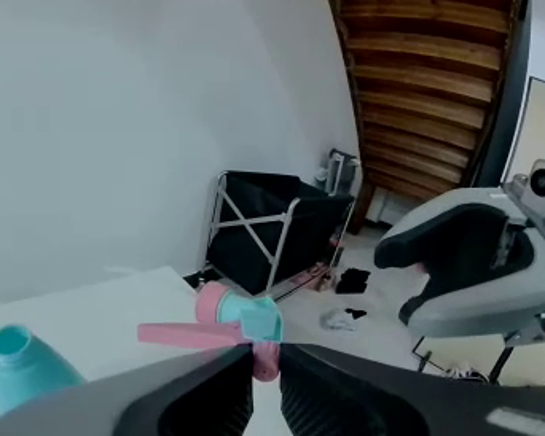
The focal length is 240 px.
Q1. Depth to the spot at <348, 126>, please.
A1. 2.34 metres

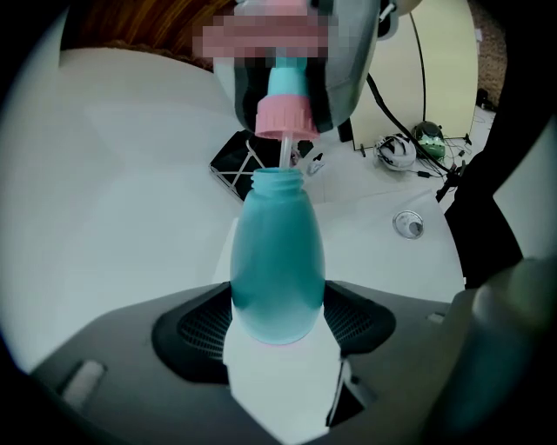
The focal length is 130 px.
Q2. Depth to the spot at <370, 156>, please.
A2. 1.28 metres

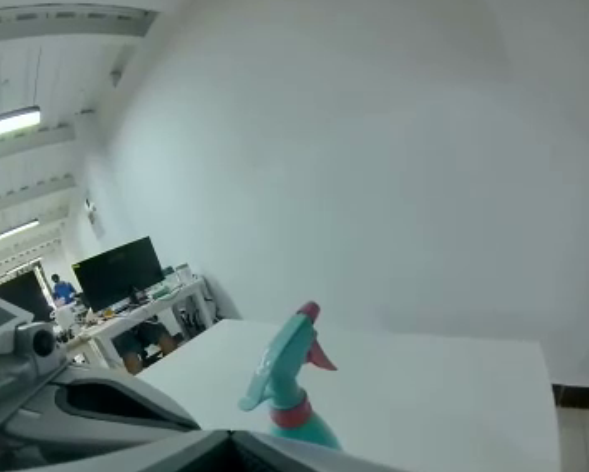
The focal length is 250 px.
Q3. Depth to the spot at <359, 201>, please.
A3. 1.17 metres

